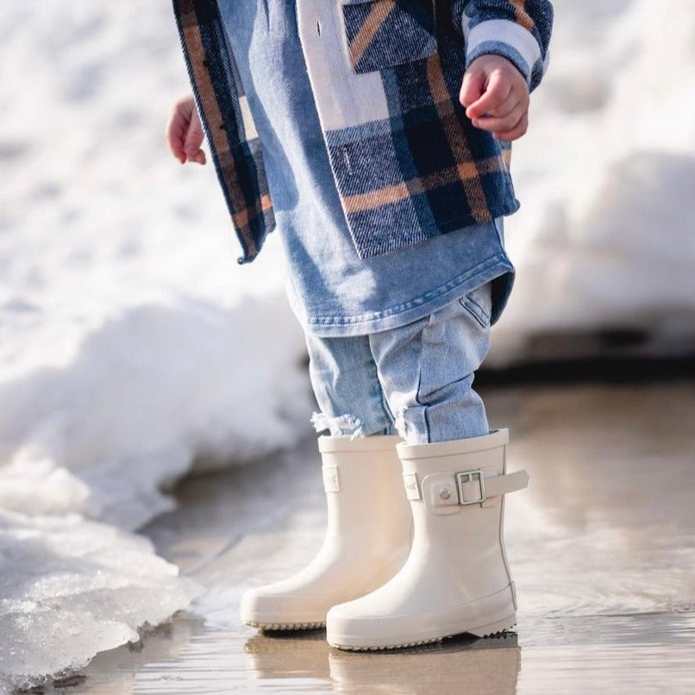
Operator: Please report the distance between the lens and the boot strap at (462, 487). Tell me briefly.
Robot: That's 1.56 m.
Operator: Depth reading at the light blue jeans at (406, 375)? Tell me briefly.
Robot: Close to 1.56 m.
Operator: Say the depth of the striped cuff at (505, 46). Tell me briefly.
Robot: Somewhere near 1.49 m.
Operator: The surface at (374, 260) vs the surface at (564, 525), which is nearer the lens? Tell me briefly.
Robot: It looks like the surface at (374, 260) is nearer.
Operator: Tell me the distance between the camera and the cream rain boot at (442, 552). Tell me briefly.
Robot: That's 1.57 m.
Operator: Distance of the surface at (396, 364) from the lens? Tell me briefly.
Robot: It's about 1.57 m away.
